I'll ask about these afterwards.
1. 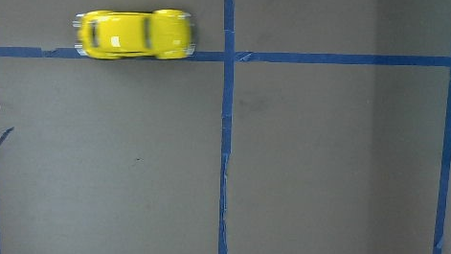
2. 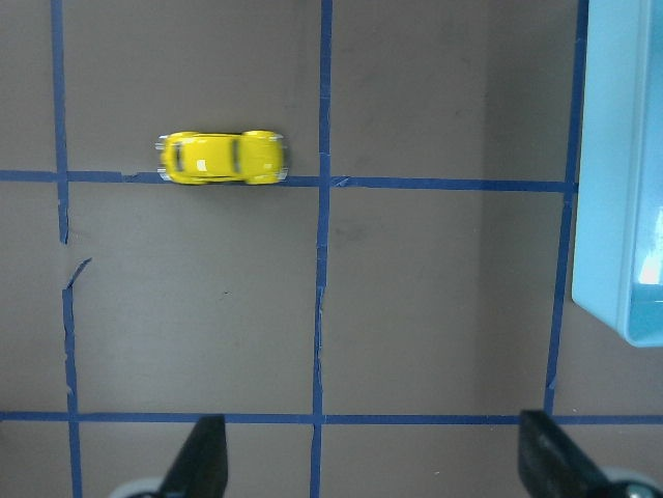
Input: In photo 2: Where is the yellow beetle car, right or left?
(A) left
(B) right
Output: A
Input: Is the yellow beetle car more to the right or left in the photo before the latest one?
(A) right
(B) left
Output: B
